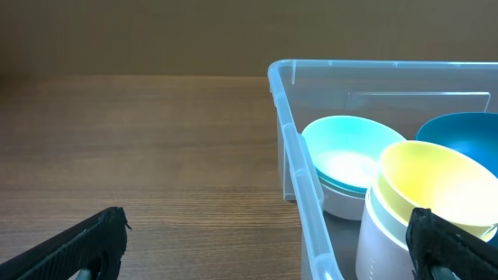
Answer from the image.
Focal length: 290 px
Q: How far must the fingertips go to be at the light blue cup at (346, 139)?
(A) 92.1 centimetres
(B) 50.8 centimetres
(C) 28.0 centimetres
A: C
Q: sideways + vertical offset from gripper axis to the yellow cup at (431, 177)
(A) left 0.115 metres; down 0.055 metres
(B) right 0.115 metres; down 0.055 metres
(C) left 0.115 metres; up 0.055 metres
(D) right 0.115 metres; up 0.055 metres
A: B
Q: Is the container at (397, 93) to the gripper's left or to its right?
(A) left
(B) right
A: B
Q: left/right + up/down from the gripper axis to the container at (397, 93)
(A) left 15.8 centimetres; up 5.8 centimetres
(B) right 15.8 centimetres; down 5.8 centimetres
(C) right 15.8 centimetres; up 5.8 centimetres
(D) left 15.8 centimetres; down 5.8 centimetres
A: B
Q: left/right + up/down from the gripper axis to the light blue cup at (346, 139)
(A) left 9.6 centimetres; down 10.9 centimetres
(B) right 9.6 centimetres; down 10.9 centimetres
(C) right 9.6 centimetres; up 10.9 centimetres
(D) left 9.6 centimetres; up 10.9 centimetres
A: B
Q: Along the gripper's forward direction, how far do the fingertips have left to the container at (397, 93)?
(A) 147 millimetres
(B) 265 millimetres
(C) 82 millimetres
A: B
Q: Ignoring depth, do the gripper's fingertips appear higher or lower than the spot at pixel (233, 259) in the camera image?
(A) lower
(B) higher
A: B
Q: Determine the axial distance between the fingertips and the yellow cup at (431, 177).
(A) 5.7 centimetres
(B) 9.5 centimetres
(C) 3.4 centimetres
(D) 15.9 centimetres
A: B
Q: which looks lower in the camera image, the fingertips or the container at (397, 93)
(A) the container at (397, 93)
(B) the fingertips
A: B
